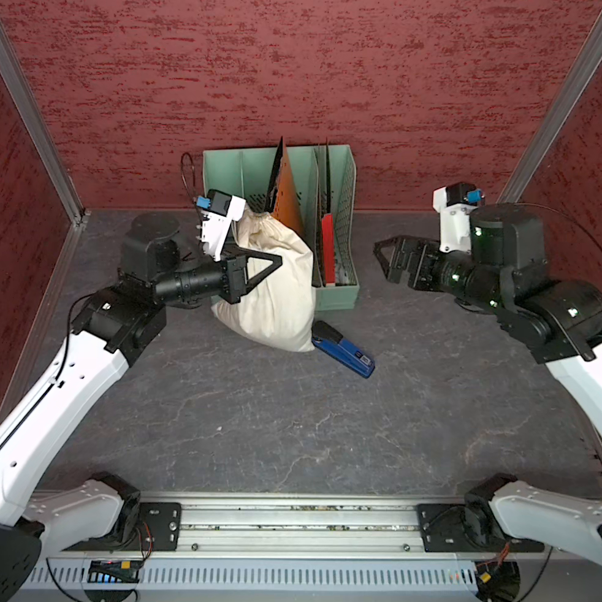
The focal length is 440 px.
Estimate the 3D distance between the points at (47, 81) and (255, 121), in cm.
46.7
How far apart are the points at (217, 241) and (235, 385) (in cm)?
43.6
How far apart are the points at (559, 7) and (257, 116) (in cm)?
63.3
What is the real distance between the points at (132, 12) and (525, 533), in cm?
107.2
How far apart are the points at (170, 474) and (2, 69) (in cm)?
87.5
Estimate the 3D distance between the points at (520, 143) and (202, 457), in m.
1.029
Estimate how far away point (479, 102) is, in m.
1.009
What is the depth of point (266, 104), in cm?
100.6
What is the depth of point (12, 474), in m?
0.401
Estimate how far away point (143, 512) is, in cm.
76.5
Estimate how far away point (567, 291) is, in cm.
44.6
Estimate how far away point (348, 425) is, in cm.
87.2
